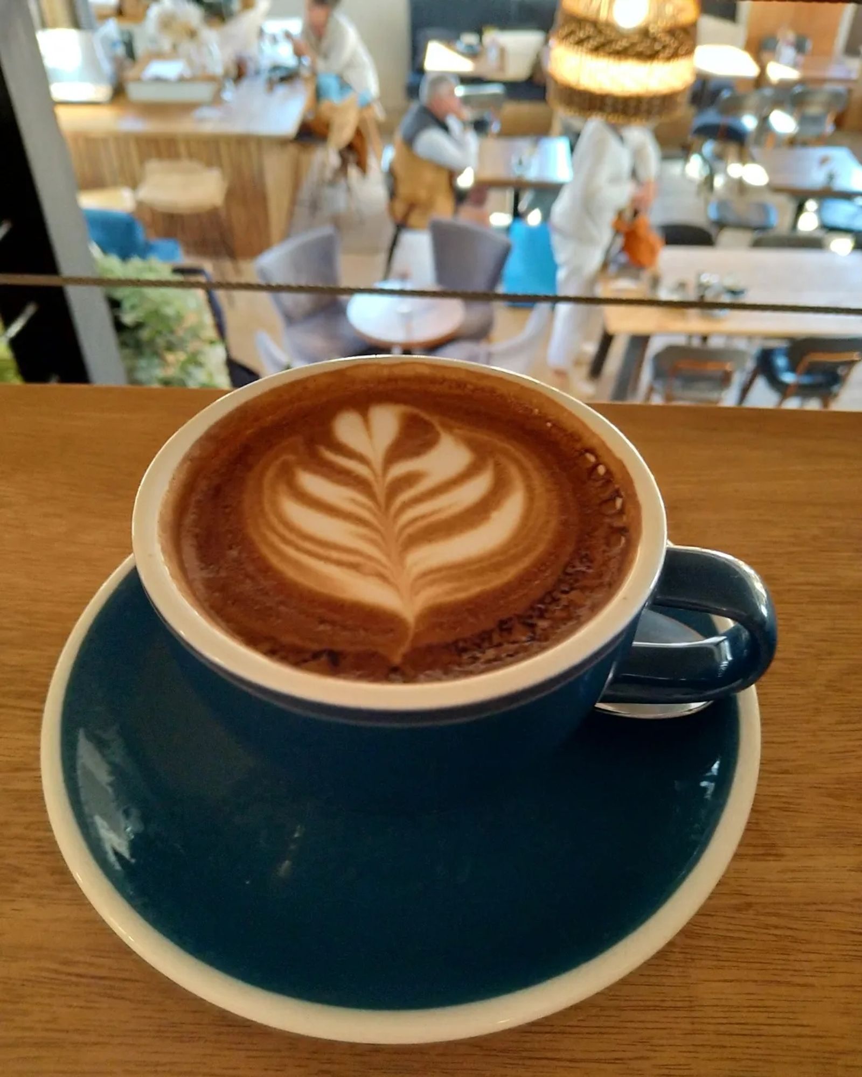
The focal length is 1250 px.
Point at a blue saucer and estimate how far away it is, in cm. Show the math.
Pixel: (376, 871)
Endpoints: (47, 801), (704, 893)
Span in pixels = √((704 - 47)² + (893 - 801)²) = 663 px
Actual span ≈ 13.9 cm
Distance = focal length · actual span / span in pixels = 1250 · 13.9 / 663 = 26.2 cm
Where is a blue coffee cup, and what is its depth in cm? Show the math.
Pixel: (477, 701)
Endpoints: (184, 645), (774, 641)
Span in pixels = √((774 - 184)² + (645 - 641)²) = 590 px
Actual span ≈ 11.7 cm
Distance = focal length · actual span / span in pixels = 1250 · 11.7 / 590 = 24.8 cm
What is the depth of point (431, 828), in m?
0.269
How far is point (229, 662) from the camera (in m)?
0.241
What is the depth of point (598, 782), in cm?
27.8
